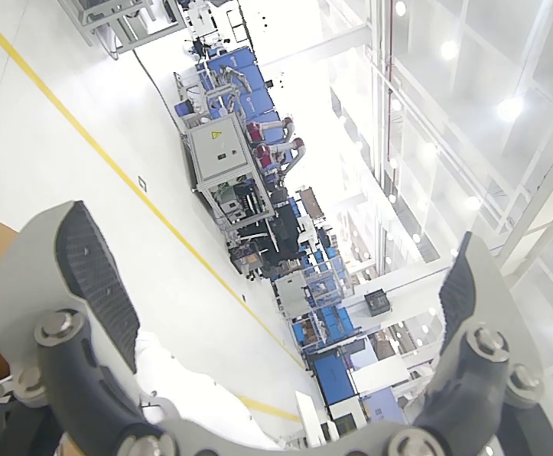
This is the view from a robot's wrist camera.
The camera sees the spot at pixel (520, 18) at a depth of 4.109 m.
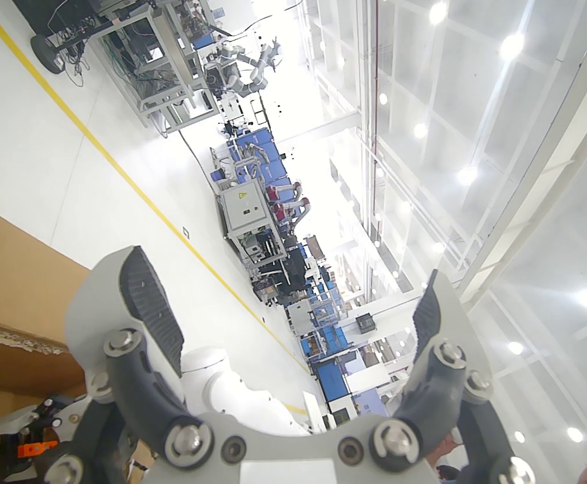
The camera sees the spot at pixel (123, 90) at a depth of 2.807 m.
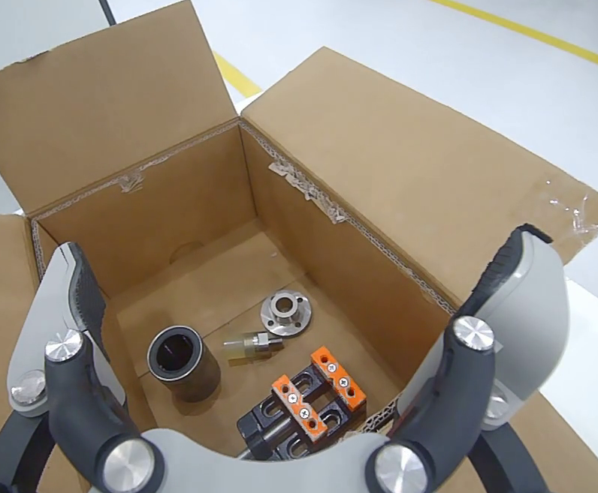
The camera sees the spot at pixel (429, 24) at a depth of 2.057 m.
